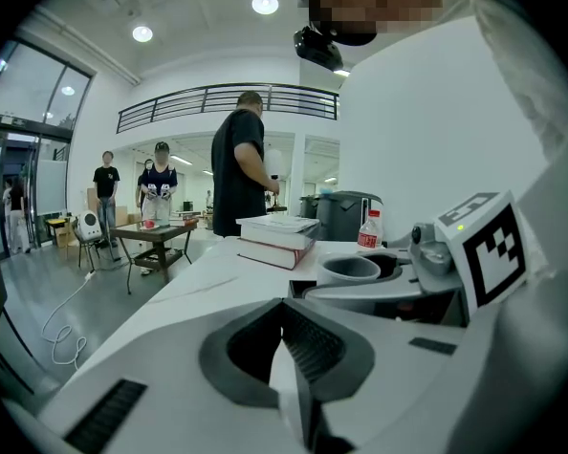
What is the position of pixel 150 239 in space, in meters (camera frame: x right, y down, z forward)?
(-0.979, 0.097, 0.811)

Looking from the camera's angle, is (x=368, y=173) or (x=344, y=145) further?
(x=344, y=145)

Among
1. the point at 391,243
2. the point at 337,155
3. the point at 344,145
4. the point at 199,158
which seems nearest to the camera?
the point at 391,243

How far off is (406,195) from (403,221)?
0.267 meters

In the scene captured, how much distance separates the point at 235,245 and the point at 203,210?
6.400m

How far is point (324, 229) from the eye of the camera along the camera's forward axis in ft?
4.868

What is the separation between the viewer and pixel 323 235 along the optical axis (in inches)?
59.44

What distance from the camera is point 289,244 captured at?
0.368m

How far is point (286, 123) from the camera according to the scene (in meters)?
2.536

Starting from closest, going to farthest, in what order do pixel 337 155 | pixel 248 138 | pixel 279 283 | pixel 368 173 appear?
pixel 279 283, pixel 248 138, pixel 368 173, pixel 337 155

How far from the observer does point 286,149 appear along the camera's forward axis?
3.640 m

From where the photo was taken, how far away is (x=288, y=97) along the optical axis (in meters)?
2.524

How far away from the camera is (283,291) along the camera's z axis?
286 millimetres

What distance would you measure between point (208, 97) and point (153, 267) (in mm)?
3648

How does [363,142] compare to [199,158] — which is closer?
[363,142]

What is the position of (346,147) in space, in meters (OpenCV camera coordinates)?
(1.207, -1.501, 2.424)

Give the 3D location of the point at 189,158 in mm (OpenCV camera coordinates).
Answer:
(-3337, -2478, 4222)

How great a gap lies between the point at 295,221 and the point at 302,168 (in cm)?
258.9

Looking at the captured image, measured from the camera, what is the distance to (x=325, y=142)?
2.892 meters

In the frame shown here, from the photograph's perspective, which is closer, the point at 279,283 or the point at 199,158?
the point at 279,283

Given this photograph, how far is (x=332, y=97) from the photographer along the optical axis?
8.444 feet

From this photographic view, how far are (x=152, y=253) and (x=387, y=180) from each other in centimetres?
279.5

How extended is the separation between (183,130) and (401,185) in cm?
397.0
